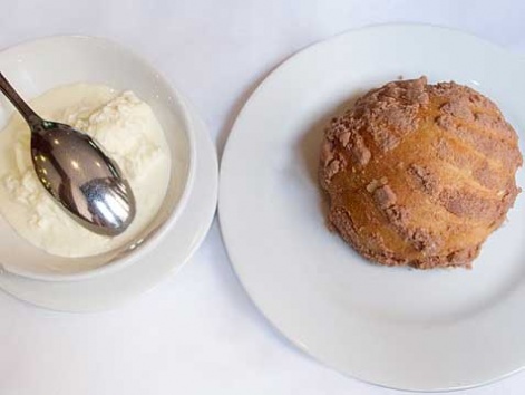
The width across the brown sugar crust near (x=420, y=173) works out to 105 millimetres.
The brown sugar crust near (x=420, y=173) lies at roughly 623 millimetres from the camera.
